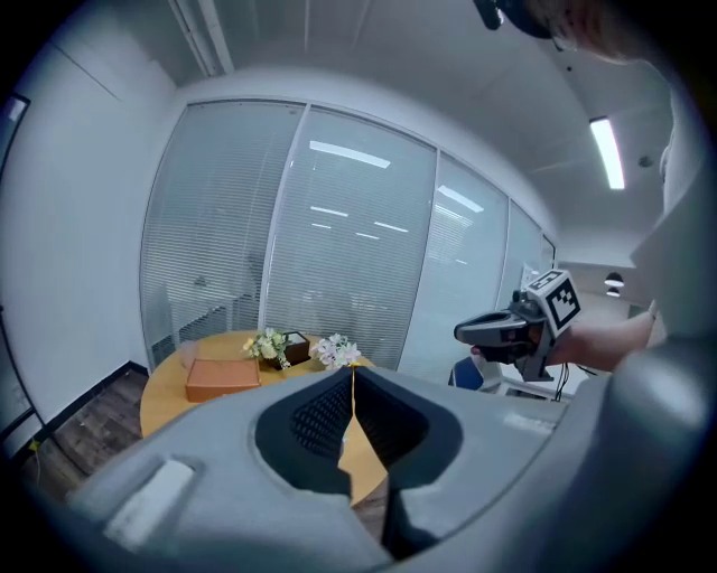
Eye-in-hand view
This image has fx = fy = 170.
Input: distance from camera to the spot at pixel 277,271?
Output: approx. 105.3cm
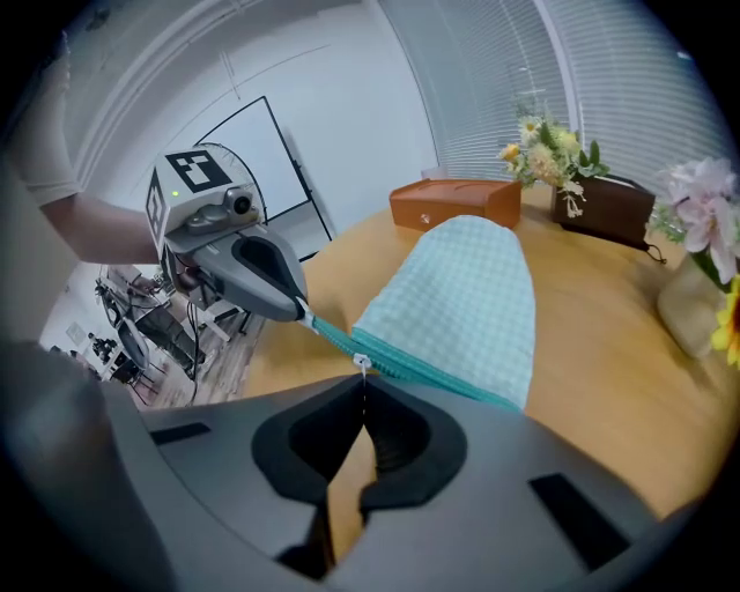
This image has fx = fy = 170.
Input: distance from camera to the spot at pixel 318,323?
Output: approx. 14.2cm
